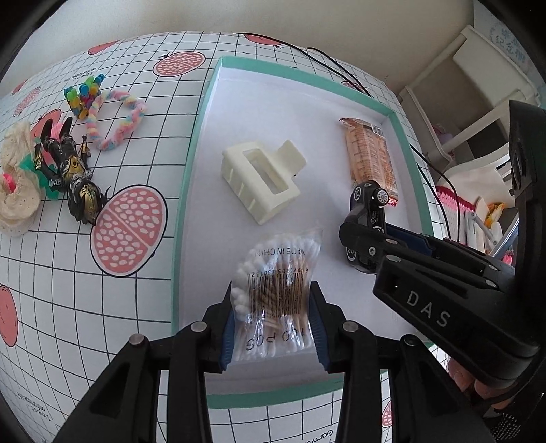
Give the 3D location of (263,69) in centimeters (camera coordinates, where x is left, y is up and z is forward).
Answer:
(0.9, 17.9, 17.5)

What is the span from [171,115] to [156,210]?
3.83 inches

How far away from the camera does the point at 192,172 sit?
0.146 meters

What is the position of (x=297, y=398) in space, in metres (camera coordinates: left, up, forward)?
(-0.016, -0.105, 0.103)

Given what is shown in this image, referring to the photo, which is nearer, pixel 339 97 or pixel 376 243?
pixel 376 243

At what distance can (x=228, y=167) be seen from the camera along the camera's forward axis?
0.131 metres

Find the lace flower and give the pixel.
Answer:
(13,204)

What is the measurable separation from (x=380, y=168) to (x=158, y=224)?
0.196 m

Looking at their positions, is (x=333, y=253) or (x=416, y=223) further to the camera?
(x=416, y=223)

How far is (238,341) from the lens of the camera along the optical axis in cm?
10.0

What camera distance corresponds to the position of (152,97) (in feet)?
0.510

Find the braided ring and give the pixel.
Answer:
(116, 119)

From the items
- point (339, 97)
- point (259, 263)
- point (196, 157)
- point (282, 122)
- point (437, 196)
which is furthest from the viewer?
point (437, 196)

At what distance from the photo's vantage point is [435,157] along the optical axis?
0.299 metres

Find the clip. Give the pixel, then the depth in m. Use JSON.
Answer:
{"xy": [262, 180], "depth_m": 0.127}

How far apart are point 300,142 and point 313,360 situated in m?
0.189

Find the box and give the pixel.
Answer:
[177,218]

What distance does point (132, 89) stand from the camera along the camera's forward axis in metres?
0.151

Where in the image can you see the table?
(68, 272)

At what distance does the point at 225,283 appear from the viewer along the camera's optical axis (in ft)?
0.447

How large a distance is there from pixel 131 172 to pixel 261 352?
0.160 meters

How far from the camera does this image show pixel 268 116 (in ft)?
0.591
